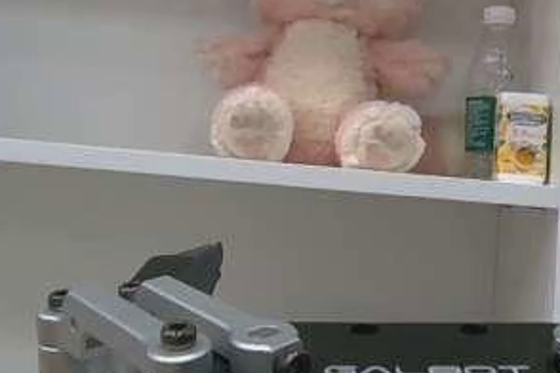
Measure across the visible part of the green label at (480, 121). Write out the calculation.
Real size: about 5.4 cm
Edges: (480, 96), (480, 151)
Apparent size = 151 - 96 = 55 px
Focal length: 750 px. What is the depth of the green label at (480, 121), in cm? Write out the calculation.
Distance from the camera = focal length * real size / apparent size = 750 * 5.4 / 55 = 73.6 cm
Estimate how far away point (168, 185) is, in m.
0.830
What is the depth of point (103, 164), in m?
0.594
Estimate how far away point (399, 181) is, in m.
0.602
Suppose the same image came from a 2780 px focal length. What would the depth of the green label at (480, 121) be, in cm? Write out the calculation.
Distance from the camera = focal length * real size / apparent size = 2780 * 5.4 / 55 = 272.9 cm
